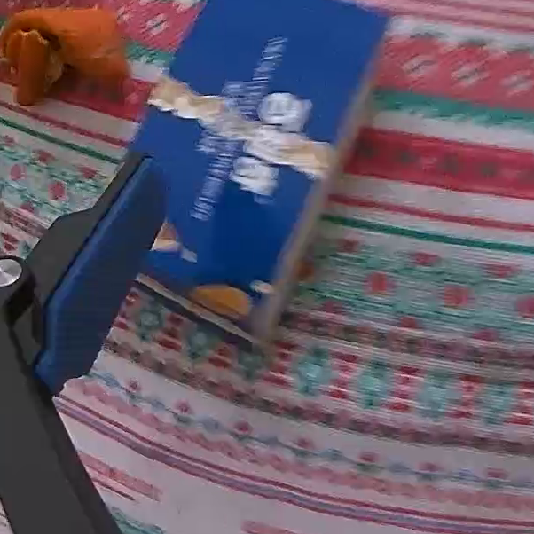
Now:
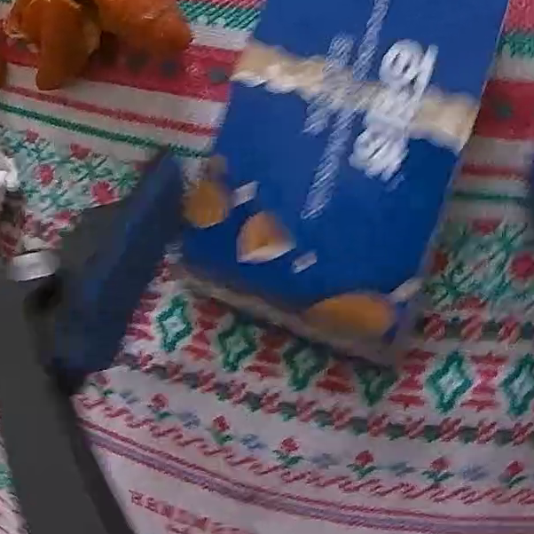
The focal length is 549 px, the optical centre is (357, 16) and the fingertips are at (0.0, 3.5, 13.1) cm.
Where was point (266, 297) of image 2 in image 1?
[162, 278]
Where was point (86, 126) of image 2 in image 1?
[49, 136]
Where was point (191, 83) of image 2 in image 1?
[129, 109]
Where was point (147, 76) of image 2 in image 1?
[98, 101]
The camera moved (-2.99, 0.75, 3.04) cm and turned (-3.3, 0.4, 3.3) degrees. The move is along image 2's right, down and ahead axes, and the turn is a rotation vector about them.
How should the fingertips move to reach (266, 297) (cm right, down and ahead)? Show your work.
In image 1: (162, 278)
Lens distortion: too large to triangulate
Depth ≈ 10.2 cm
Right of the camera ≈ -1.9 cm
Down from the camera ≈ 5.8 cm
From the fingertips = (right, down, depth) − fingertips = (-1.9, 5.8, 10.2) − (0.0, 3.5, 13.1) = (-1.9, 2.3, -2.9) cm
If I closed now, would that point be between the fingertips? maybe
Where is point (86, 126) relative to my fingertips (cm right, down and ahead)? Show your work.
In image 1: (49, 136)
Lens distortion: too large to triangulate
Depth ≈ 13.7 cm
Right of the camera ≈ -7.5 cm
Down from the camera ≈ 3.1 cm
From the fingertips = (right, down, depth) − fingertips = (-7.5, 3.1, 13.7) − (0.0, 3.5, 13.1) = (-7.5, -0.4, 0.6) cm
If I closed now, would that point be between the fingertips? no
